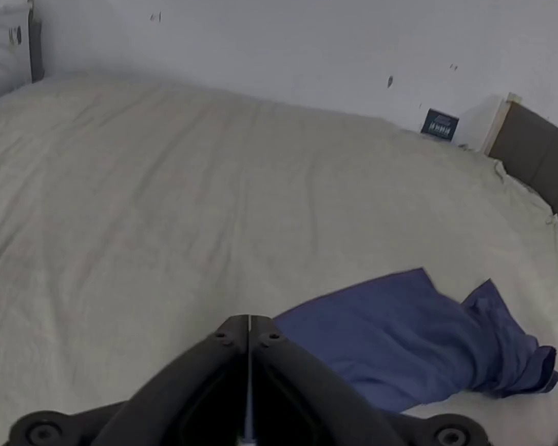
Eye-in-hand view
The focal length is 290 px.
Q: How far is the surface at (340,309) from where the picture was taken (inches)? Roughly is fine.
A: Roughly 15 inches
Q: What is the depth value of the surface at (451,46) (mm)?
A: Roughly 930 millimetres
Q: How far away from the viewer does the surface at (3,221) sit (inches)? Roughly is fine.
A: Roughly 12 inches
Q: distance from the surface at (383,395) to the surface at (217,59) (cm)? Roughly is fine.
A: Roughly 115 centimetres
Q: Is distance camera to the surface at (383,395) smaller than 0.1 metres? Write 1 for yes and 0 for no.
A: 0
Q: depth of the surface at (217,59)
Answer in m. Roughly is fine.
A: Roughly 1.00 metres
